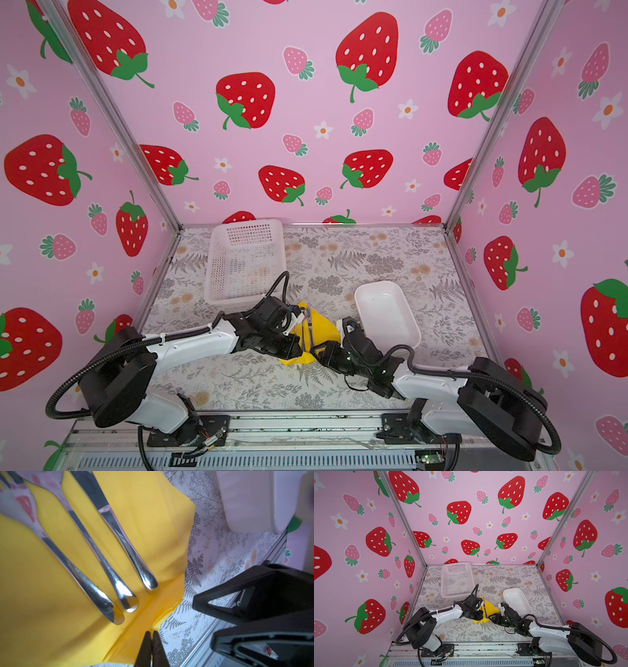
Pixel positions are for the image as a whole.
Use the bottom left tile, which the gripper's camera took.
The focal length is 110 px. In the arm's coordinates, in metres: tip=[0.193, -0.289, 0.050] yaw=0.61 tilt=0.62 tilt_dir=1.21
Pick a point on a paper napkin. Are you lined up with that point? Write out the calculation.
Paper napkin: at (153, 521)
Going straight down, the gripper lands at: (133, 616)
Offset right in the image: about 0.024 m
Offset up in the image: about 0.100 m
Image right, in the arm's axes = (cos(yaw), sin(yaw)) = (cos(0.61), sin(0.61)) = (0.820, 0.573)
Image up, in the arm's axes = (-sin(yaw), cos(yaw)) = (-0.573, 0.820)
Move = offset right * image right + offset up * image up = 0.024 * (0.820, 0.573) + 0.100 * (-0.573, 0.820) = (-0.038, 0.096) m
New position = tip + move = (0.193, -0.289) + (-0.038, 0.096) = (0.155, -0.193) m
Length of the move = sqrt((-0.038)^2 + 0.096^2) = 0.103 m
Lined up (within 0.02 m)? 0.103 >= 0.02, so no
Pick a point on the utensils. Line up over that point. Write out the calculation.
Utensils: at (105, 567)
Going straight down, the gripper lands at: (133, 616)
Offset right in the image: about -0.028 m
Offset up in the image: about 0.055 m
Image right, in the arm's axes = (cos(yaw), sin(yaw)) = (cos(0.61), sin(0.61)) = (0.820, 0.573)
Image up, in the arm's axes = (-sin(yaw), cos(yaw)) = (-0.573, 0.820)
Move = offset right * image right + offset up * image up = -0.028 * (0.820, 0.573) + 0.055 * (-0.573, 0.820) = (-0.054, 0.029) m
New position = tip + move = (0.193, -0.289) + (-0.054, 0.029) = (0.139, -0.260) m
Length of the move = sqrt((-0.054)^2 + 0.029^2) = 0.061 m
Lined up before moving (within 0.02 m)? 0.061 >= 0.02, so no
